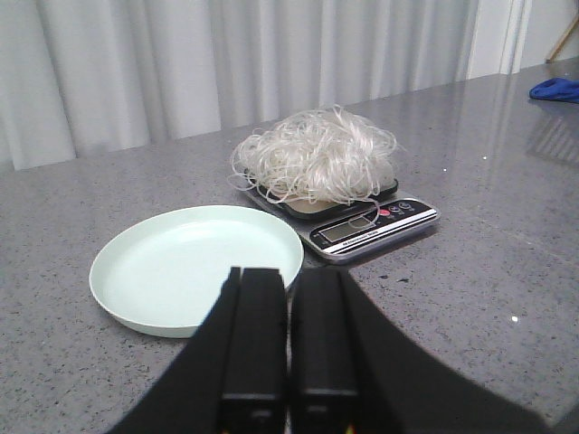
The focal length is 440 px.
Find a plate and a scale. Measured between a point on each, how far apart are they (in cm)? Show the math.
Plate: pixel (157, 278), depth ≈ 39.5 cm
Scale: pixel (340, 232), depth ≈ 42.0 cm
Offset in the image plane ≈ 16.9 cm
Depth offset = 42.0 - 39.5 = 2.5 cm
Straight-line distance = √(offset in the image plane² + depth offset²) = √(16.9² + 2.5²) = 17.1 cm
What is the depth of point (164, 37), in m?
0.71
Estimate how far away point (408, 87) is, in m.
1.02
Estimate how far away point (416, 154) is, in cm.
66.0
